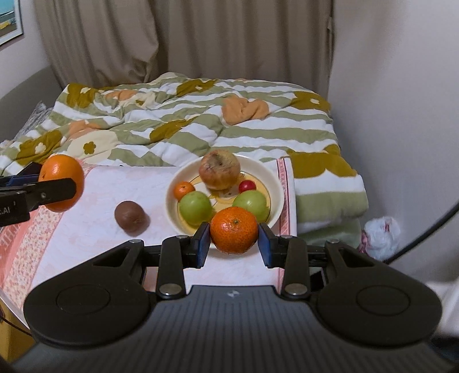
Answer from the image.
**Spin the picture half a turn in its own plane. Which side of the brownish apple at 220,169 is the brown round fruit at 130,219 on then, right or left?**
right

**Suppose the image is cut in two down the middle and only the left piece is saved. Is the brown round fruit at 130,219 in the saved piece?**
yes

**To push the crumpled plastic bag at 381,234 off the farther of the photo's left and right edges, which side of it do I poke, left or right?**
right

